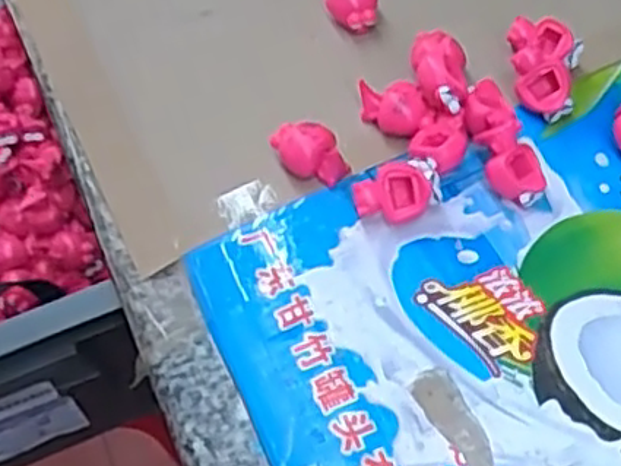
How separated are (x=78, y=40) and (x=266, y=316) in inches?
7.57

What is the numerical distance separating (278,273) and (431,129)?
0.10 meters

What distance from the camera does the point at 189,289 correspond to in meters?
0.38

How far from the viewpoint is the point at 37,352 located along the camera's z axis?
19.03 inches

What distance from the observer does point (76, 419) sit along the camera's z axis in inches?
21.74

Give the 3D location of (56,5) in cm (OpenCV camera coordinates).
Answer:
(-13.1, -12.0, 48.0)

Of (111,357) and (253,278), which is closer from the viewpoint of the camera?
(253,278)

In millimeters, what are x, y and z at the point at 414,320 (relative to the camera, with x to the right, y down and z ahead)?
(42, 36, 351)

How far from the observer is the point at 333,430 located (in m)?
0.33

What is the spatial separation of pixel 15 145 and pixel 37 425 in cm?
17.6

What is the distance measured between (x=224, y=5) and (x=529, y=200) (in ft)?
0.63

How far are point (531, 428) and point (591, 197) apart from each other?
4.51 inches

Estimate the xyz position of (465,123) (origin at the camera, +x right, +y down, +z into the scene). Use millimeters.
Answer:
(69, -49, 382)

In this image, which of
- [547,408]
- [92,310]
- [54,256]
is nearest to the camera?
[547,408]

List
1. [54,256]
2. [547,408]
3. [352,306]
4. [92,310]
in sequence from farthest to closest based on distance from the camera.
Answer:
[54,256] → [92,310] → [352,306] → [547,408]

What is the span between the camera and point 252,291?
1.204 ft

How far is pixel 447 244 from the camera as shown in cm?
36.8

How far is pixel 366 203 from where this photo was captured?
14.38 inches

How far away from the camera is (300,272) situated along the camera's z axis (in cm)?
36.9

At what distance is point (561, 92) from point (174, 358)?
209 millimetres

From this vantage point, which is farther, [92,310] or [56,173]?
[56,173]

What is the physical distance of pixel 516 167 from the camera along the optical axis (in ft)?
1.22

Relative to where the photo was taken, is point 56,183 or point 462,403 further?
point 56,183
